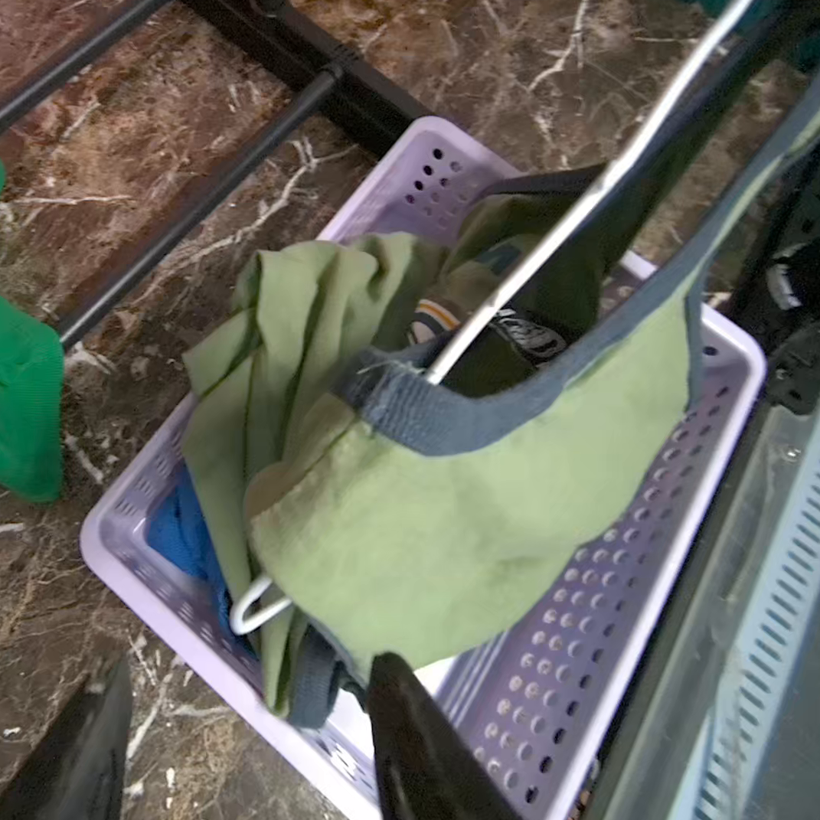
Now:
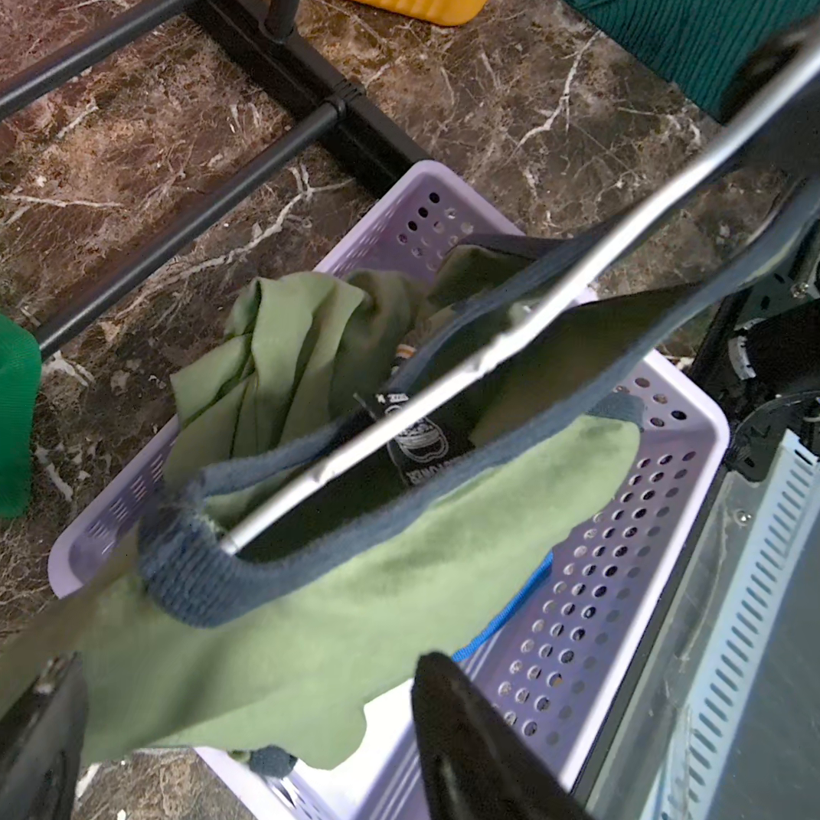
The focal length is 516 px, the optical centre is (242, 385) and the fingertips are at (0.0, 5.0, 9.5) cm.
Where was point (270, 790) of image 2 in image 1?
[309, 744]
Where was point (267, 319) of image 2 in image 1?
[270, 291]
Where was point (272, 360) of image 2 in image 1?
[279, 330]
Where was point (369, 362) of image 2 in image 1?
[376, 324]
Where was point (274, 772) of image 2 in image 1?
[311, 724]
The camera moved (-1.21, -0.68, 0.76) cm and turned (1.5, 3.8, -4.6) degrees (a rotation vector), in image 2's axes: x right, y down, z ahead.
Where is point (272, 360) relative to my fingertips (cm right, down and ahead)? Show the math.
Match in image 1: (279, 330)
Lens distortion: small
Without the rotation = (279, 330) rotated by (-1.5, -3.8, 4.6) degrees = (248, 346)
Disparity in x = 248 - 272 = -24 px
Pixels from centre = 248 - 242 = 6 px
Depth = (focal length * move right - pixels from centre * move ahead) / disparity = (516 * (-1.21) - 6 * 0.76) / (-24) = (-624.36 - 4.56) / (-24) = -628.92 / (-24) = 26.2 cm
Right of the camera = (x - centre x) * depth / focal length = (272 - 242) * 26.2 / 516 = 1.5 cm
Down from the camera = (y - centre y) * depth / focal length = (360 - 385) * 26.2 / 516 = -1.3 cm
Offset = (right, down, depth) - fingertips = (1.5, -1.3, 26.2) - (0.0, 5.0, 9.5) = (1.5, -6.3, 16.7) cm
Between the fingers? no
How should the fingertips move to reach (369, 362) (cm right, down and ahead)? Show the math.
Match in image 1: (376, 324)
Lens distortion: small
Without the rotation = (376, 324) rotated by (-1.5, -3.8, 4.6) degrees = (344, 348)
Disparity in x = 344 - 369 = -25 px
Pixels from centre = 344 - 242 = 102 px
Depth = (focal length * move right - pixels from centre * move ahead) / disparity = (516 * (-1.21) - 102 * 0.76) / (-25) = (-624.36 - 77.52) / (-25) = -701.88 / (-25) = 28.1 cm
Right of the camera = (x - centre x) * depth / focal length = (369 - 242) * 28.1 / 516 = 6.9 cm
Down from the camera = (y - centre y) * depth / focal length = (362 - 385) * 28.1 / 516 = -1.3 cm
Offset = (right, down, depth) - fingertips = (6.9, -1.3, 28.1) - (0.0, 5.0, 9.5) = (6.9, -6.3, 18.6) cm
Between the fingers? no
